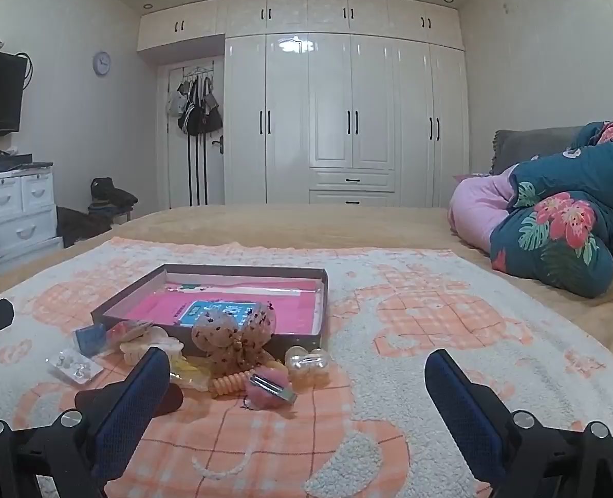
is the point at <191, 180> behind the point at <518, 329> depth-wise
Yes or no? -> Yes.
How far is the point at <228, 226> from where the picture was taken in centimetres? -> Maybe 117.4 cm.
distance from camera to the point at <471, 274> in centimetres? -> Depth: 61.5 cm.
